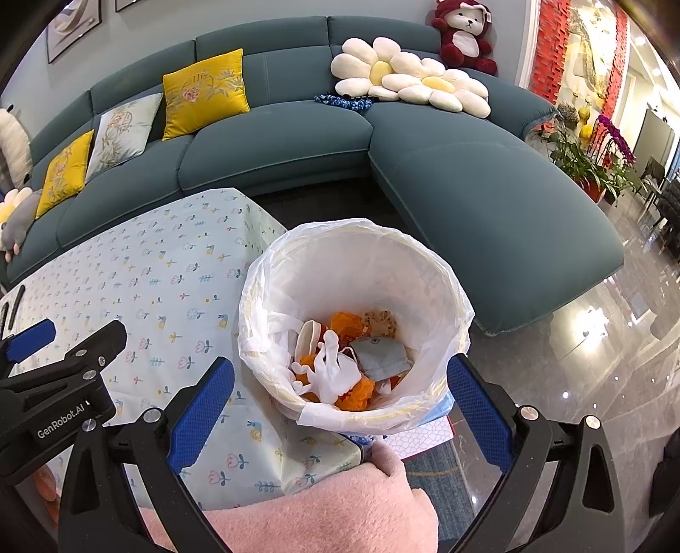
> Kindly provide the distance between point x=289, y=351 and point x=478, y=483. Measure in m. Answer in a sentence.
They're about 0.627 meters apart.
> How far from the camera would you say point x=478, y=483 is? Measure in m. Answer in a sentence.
Its depth is about 0.485 meters.
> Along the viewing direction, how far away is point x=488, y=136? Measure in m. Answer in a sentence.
It's 0.722 meters away.
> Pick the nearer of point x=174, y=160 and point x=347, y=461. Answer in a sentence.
It's point x=347, y=461.
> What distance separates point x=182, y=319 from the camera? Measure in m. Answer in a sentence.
It's 0.296 meters away.
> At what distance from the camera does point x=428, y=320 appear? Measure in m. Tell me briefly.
Close to 0.352 meters.
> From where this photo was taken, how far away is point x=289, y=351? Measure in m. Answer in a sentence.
It's about 0.387 meters away.
